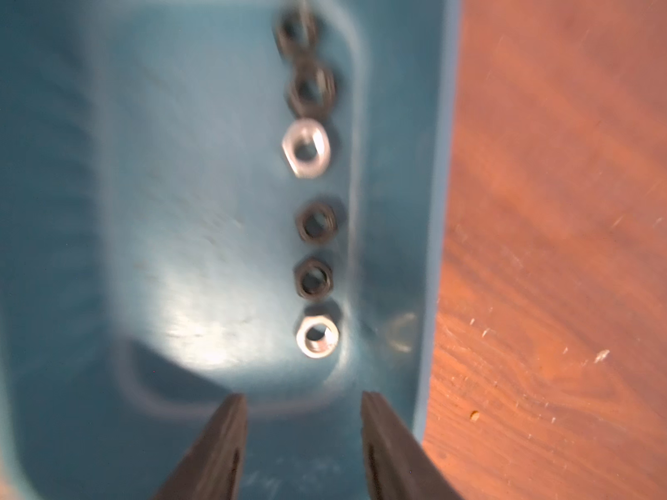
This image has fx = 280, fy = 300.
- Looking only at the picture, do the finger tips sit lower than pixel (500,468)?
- No.
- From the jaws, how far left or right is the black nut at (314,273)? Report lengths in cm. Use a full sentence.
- The left-right offset of the black nut at (314,273) with respect to the end effector is 0.7 cm to the right.
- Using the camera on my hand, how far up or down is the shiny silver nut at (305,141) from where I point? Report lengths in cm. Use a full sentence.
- Relative to where the jaws point in the wrist view, the shiny silver nut at (305,141) is 6.9 cm up.
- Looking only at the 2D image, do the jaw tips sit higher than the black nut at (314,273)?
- No.
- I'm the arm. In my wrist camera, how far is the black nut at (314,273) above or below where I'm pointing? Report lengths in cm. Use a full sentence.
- The TCP, moving up or down in the tool frame to center on the black nut at (314,273), needs to go 0.1 cm up.
